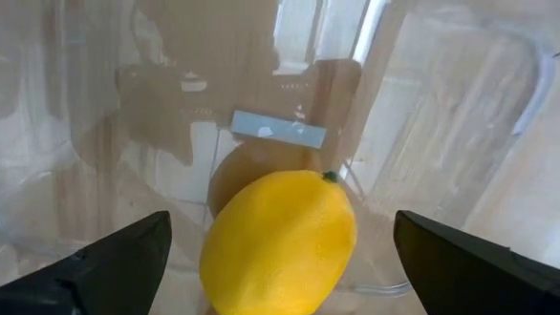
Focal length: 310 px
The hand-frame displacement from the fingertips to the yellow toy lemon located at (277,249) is 0cm left, 0cm down and 1cm back.
